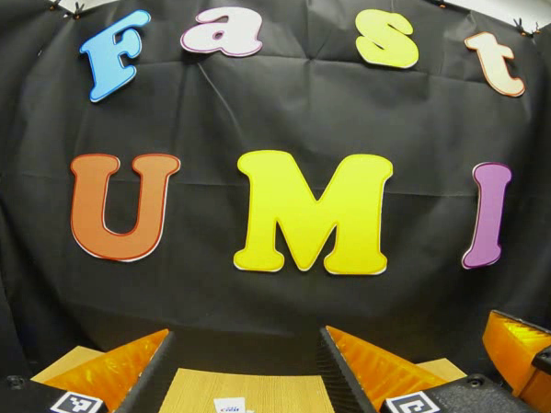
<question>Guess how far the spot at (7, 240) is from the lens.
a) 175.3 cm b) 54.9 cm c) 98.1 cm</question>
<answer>b</answer>
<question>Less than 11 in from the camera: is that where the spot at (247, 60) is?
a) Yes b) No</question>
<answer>b</answer>
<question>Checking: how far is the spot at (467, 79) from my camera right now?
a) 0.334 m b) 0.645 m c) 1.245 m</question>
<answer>b</answer>
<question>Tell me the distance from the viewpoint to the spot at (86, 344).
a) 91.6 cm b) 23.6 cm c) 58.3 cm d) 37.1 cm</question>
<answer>c</answer>
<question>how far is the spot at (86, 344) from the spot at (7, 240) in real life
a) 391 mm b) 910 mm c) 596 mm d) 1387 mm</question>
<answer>a</answer>
